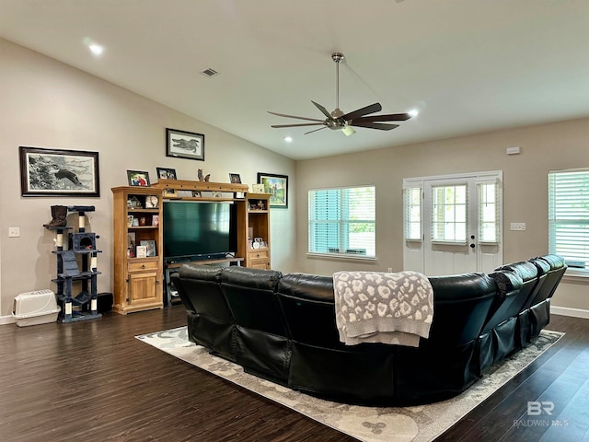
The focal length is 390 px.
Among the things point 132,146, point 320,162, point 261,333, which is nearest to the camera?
point 261,333

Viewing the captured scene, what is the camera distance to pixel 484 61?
14.0 feet

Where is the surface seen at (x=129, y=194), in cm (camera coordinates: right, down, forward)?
(-251, -40, 589)

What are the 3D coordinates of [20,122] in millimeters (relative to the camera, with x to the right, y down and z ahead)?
(-3777, -1365, 5359)

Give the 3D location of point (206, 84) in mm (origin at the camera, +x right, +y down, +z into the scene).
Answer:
(-1292, -2009, 5711)

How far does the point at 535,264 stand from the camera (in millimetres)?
3705

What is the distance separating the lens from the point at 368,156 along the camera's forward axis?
7773mm

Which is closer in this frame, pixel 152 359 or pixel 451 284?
pixel 451 284

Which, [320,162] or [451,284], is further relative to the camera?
[320,162]

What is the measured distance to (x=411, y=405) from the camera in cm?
278

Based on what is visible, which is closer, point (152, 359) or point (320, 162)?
point (152, 359)

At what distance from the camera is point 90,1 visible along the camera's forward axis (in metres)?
4.13

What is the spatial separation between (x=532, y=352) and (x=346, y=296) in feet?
8.38

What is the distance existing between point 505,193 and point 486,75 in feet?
7.19

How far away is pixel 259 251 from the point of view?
775 centimetres

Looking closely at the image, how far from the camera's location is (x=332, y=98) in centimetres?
561

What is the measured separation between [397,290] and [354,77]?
3.29 meters

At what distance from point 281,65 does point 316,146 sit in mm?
3120

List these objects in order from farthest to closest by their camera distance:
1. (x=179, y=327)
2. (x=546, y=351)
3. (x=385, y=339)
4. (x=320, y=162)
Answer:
1. (x=320, y=162)
2. (x=179, y=327)
3. (x=546, y=351)
4. (x=385, y=339)

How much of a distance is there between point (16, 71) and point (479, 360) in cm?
656

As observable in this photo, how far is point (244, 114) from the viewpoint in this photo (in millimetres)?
6648

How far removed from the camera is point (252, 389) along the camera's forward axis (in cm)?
307

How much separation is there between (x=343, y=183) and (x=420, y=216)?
187 centimetres
